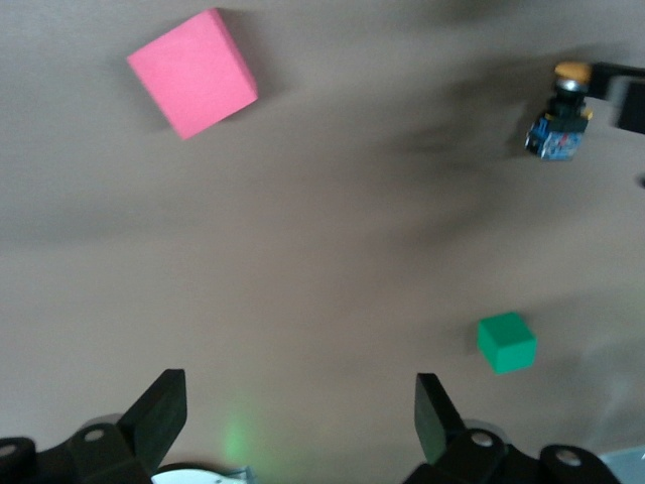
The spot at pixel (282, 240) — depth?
39.3 centimetres.
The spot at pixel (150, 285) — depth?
39.8 centimetres.
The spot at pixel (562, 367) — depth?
58.9 centimetres.
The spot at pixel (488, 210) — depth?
41.2 centimetres.
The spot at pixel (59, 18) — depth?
27.0 centimetres.
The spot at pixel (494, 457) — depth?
9.7 centimetres.
